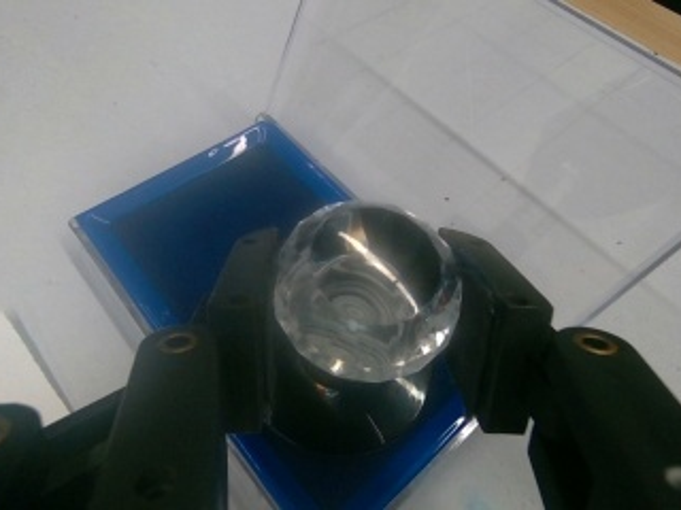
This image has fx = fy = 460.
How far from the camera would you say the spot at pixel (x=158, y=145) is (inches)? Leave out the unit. 7.7
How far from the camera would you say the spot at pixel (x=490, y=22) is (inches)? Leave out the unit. 10.8
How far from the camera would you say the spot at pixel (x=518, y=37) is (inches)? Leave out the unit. 10.6
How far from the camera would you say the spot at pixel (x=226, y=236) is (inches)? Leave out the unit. 6.3
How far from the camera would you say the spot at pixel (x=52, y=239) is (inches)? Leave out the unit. 6.6
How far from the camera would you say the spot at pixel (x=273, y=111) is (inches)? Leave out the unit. 8.4
